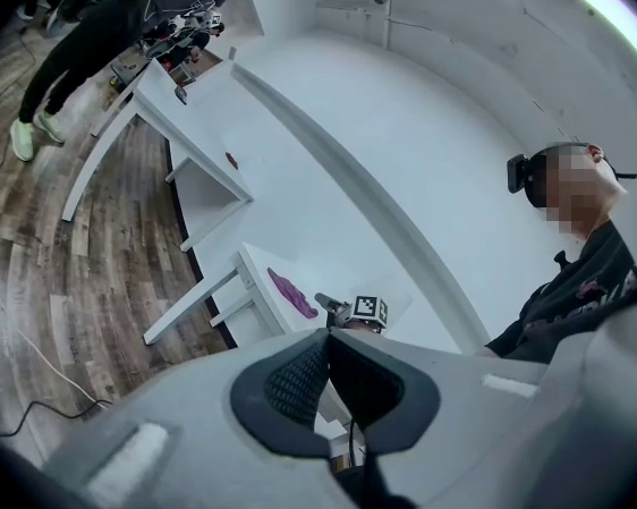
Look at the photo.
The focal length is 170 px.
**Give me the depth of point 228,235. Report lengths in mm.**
about 1195 mm

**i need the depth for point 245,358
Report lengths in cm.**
about 7.2 cm

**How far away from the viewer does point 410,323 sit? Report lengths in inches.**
about 36.5 in

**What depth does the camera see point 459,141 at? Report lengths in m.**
about 0.934 m

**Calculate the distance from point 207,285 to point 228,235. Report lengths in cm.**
about 74.8 cm

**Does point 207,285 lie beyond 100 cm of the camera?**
nope

